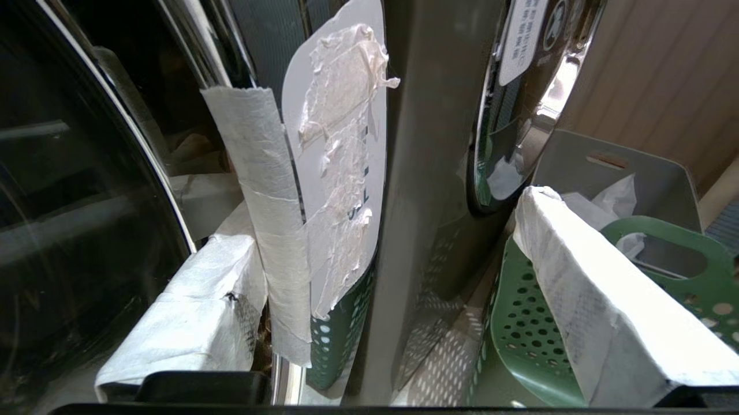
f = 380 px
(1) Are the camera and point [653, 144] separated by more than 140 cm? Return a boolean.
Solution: false
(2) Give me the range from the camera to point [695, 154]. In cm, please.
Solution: It's roughly 67.0 cm from the lens.
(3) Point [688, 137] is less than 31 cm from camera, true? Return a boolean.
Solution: false
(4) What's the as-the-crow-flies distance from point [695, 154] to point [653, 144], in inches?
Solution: approx 2.8 in
